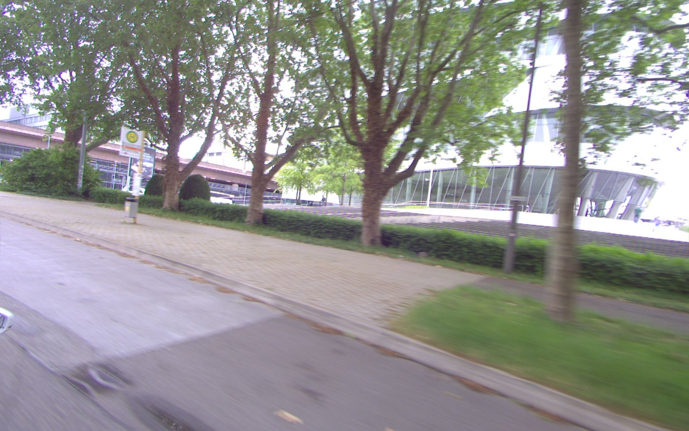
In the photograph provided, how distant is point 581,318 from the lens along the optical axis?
617 cm

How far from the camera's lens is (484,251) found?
13325 millimetres

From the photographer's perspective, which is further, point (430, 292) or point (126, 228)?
point (126, 228)

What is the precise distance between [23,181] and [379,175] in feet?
96.8

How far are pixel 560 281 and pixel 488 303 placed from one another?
1.33 m

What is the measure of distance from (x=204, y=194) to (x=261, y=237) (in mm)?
10911

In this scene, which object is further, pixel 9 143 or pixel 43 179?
pixel 9 143

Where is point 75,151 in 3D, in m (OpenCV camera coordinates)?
(-21.62, -5.63, 28.32)

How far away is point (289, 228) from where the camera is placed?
18.1 metres

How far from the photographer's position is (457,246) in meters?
13.9

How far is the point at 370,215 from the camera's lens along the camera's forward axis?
49.1ft

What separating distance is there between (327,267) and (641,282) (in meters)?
10.3

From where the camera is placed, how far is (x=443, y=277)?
31.0 feet

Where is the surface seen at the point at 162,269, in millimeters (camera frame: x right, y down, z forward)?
(-3755, 875, 7236)

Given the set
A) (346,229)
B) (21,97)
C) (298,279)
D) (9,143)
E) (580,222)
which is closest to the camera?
(580,222)

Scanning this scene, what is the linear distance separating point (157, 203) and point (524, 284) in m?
22.4

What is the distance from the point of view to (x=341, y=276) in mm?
7791

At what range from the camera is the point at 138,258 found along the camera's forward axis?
26.4 ft

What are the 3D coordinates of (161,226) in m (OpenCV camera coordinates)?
(-7.40, 0.06, 14.22)

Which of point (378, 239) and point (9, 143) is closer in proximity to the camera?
point (378, 239)

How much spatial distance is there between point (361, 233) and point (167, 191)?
13326 mm

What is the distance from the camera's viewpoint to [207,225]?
18309mm

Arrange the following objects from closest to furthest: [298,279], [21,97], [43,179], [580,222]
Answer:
[580,222], [298,279], [43,179], [21,97]
